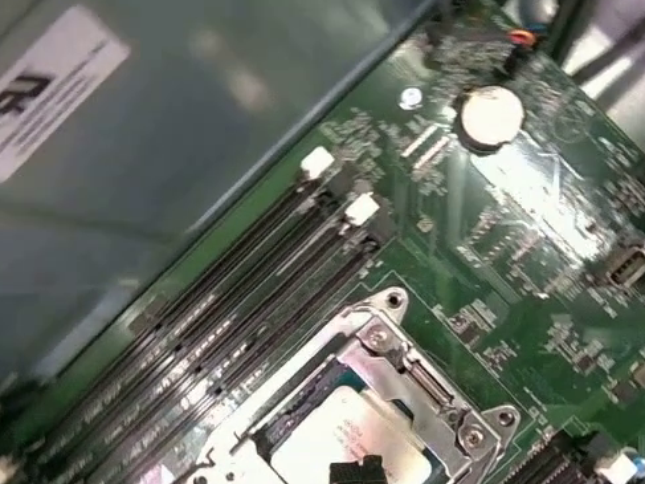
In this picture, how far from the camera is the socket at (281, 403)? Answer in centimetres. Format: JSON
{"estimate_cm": 17.9}
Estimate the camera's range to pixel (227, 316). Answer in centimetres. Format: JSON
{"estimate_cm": 18.2}
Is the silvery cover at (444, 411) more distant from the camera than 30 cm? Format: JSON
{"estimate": false}
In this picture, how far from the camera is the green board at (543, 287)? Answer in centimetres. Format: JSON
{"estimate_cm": 17.8}
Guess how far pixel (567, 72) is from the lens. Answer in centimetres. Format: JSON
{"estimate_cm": 19.7}
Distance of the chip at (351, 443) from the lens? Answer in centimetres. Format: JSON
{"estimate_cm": 17.1}
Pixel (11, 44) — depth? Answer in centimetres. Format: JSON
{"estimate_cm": 6.7}
